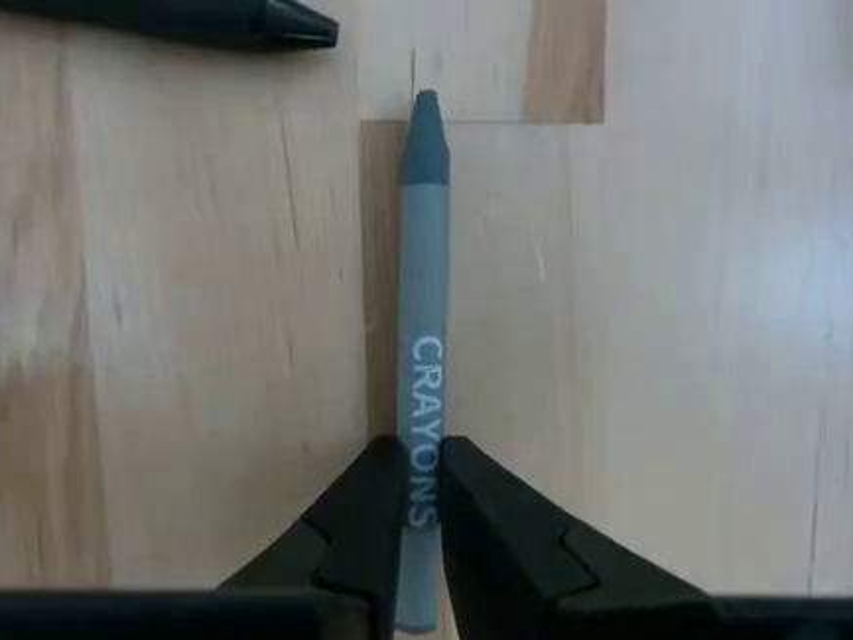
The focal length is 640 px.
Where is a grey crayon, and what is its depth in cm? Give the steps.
Position in the image: (424, 168)
Opposite edges: (419, 633), (426, 91)
Size in pixels = sqrt((426 - 419)^2 + (633 - 91)^2) = 542 px
Physical size: about 8.4 cm
Depth = focal length * physical size / size in pixels = 640 * 8.4 / 542 = 9.9 cm
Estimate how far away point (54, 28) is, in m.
0.089
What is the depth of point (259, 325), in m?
0.100
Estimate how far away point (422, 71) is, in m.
0.099
